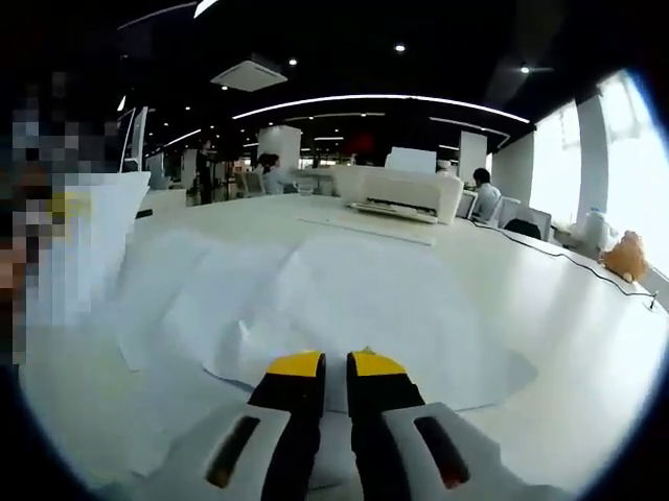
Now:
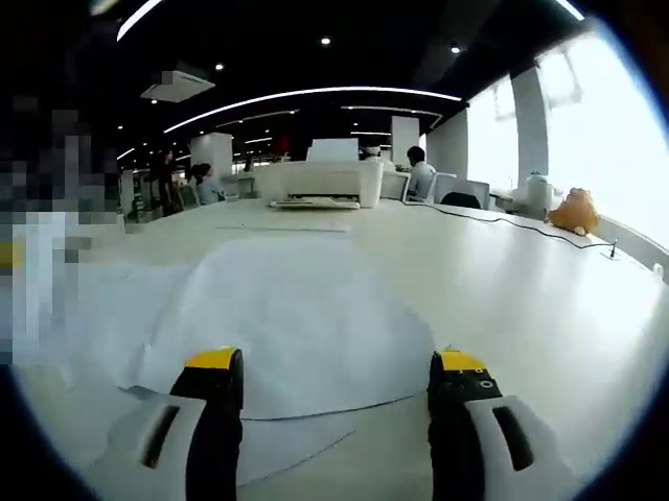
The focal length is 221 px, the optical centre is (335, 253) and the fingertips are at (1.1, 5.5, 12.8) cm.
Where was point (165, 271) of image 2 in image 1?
[254, 255]
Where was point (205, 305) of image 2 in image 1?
[301, 295]
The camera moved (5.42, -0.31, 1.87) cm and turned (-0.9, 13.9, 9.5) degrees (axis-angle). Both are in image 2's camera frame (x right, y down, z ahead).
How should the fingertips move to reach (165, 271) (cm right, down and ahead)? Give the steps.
In image 1: (254, 255)
Lens distortion: too large to triangulate
Estimated depth: about 22.5 cm
Right of the camera: about -22.2 cm
Down from the camera: about 2.4 cm
From the fingertips = (right, down, depth) - fingertips = (-22.2, 2.4, 22.5) - (1.1, 5.5, 12.8) = (-23.3, -3.1, 9.7) cm
Between the fingers? no
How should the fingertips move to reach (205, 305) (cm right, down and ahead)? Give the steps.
In image 1: (301, 295)
Lens distortion: too large to triangulate
Estimated depth: about 16.5 cm
Right of the camera: about -11.3 cm
Down from the camera: about 4.5 cm
From the fingertips = (right, down, depth) - fingertips = (-11.3, 4.5, 16.5) - (1.1, 5.5, 12.8) = (-12.4, -1.0, 3.7) cm
Between the fingers? no
